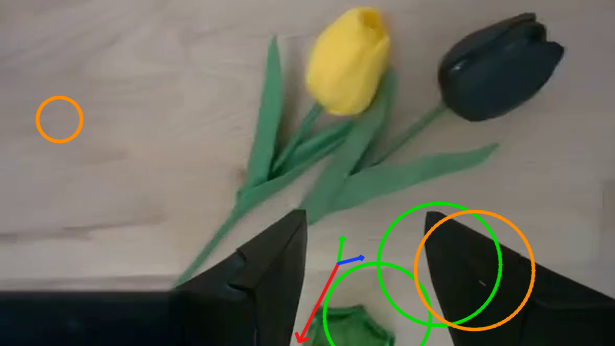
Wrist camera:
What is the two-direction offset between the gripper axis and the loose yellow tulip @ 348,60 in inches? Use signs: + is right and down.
-0.2, -1.8
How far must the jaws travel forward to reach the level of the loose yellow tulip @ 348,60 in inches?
1.8
